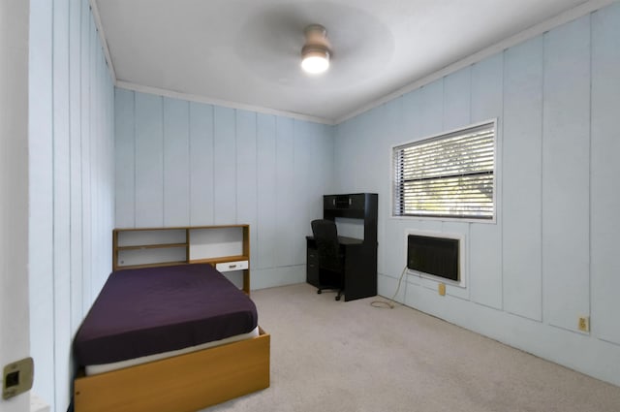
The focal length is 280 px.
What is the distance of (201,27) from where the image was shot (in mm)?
2303

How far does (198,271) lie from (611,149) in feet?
11.7

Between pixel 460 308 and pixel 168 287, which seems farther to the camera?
pixel 460 308

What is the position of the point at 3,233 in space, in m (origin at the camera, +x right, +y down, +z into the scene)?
(-0.61, 0.05, 0.55)

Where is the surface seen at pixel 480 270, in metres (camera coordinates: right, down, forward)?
(1.63, 0.62, 2.66)

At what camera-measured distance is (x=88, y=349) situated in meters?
1.41

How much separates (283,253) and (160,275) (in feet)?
6.27

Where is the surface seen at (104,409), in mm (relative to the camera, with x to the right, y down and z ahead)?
(-1060, 1048, 1423)

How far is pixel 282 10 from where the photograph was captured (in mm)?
2086

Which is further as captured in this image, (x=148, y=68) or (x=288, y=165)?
(x=288, y=165)

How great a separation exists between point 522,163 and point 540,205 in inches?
14.8

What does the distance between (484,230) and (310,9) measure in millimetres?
2442

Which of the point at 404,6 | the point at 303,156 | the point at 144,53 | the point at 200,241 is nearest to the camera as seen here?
the point at 404,6

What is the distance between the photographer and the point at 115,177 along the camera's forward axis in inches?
130

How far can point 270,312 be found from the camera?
3199mm

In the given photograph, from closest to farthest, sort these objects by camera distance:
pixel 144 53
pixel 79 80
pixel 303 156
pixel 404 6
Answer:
pixel 79 80 → pixel 404 6 → pixel 144 53 → pixel 303 156

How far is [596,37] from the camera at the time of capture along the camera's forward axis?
6.48 ft

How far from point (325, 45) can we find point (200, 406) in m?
2.79

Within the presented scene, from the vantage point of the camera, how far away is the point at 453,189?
2.94 metres

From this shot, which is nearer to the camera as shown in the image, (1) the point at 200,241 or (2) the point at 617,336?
(2) the point at 617,336

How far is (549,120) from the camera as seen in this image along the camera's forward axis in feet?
7.21

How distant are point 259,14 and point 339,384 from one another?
2.78 m

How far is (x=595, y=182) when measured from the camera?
6.45 ft
